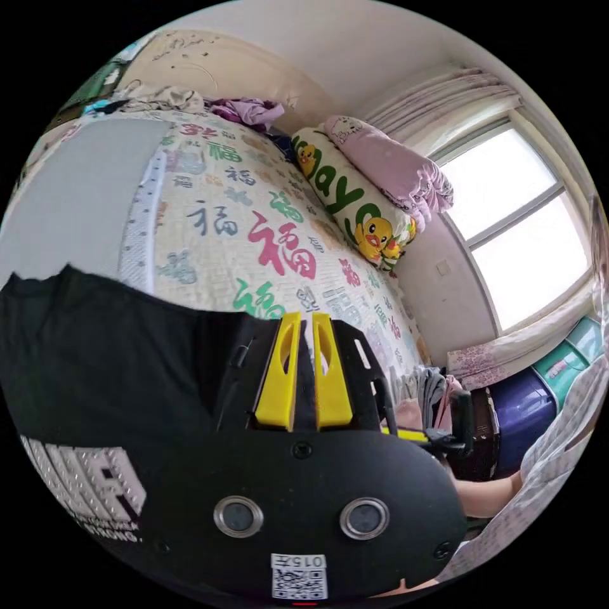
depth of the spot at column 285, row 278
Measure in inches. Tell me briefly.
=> In this image, the depth of the spot at column 285, row 278 is roughly 19.6 inches.
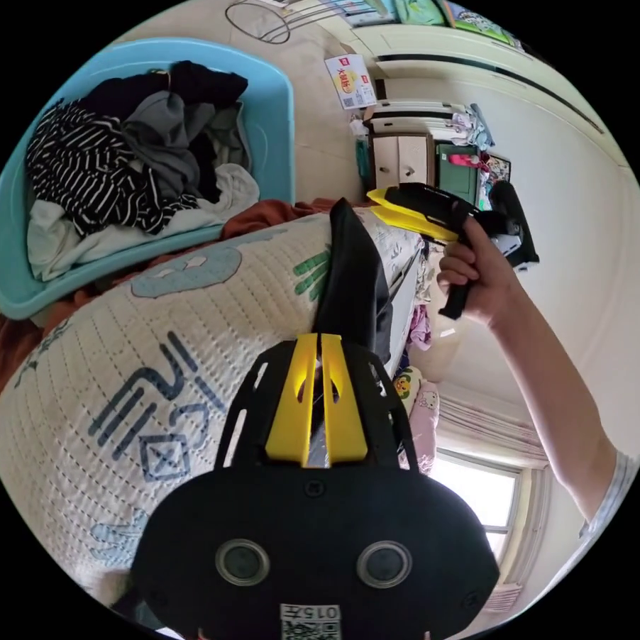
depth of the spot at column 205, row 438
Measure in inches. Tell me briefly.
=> In this image, the depth of the spot at column 205, row 438 is roughly 4.9 inches.
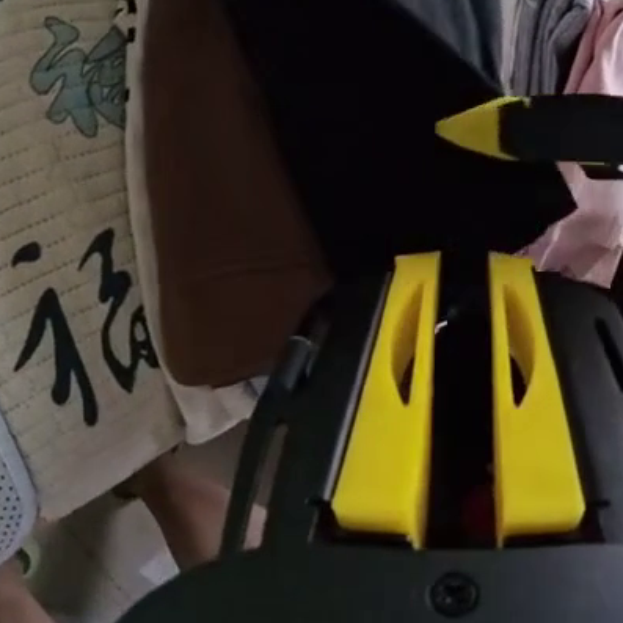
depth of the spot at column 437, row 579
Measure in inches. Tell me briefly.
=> In this image, the depth of the spot at column 437, row 579 is roughly 2.0 inches.
